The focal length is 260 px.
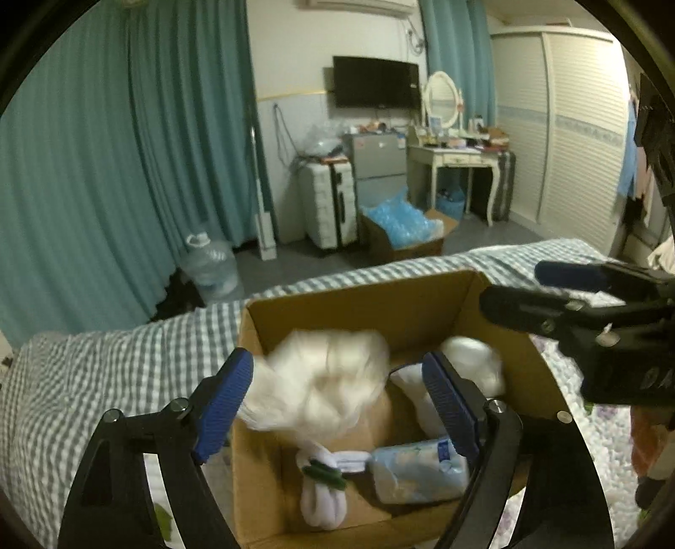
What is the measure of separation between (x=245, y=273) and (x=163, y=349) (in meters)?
1.48

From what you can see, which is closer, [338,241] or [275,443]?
[275,443]

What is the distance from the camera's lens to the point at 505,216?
6.636ft

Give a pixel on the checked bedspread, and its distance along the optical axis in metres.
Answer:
(126, 359), 0.281 metres

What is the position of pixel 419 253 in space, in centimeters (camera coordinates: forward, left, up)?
(145.4, -48.9, 17.9)

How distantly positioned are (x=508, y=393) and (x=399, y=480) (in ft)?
0.38

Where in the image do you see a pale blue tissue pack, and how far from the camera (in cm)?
(417, 469), 14.4 cm

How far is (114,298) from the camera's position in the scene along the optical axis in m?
0.92

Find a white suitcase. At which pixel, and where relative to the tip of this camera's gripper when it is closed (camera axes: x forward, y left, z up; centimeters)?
(329, 202), offset (142.2, 3.4, 53.6)

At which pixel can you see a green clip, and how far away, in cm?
(325, 470), 16.2 cm

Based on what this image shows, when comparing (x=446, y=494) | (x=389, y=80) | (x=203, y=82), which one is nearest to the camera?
(x=446, y=494)

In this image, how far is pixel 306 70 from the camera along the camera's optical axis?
1362 mm

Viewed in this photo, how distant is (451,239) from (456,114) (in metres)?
1.13

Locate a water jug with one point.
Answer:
(210, 262)

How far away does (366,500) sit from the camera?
16.2 centimetres

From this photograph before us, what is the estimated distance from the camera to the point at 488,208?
1.94 metres

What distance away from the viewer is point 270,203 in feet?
6.04

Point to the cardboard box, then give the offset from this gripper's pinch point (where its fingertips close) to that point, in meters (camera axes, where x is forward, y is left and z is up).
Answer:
(426, 304), offset (0.104, -0.086, 0.016)

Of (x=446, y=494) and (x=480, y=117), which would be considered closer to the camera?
(x=446, y=494)

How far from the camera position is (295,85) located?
1.41 metres

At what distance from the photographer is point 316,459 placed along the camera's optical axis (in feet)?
0.55

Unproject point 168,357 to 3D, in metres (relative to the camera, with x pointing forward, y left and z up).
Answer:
(0.289, 0.225, -0.099)

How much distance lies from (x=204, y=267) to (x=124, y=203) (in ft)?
2.21
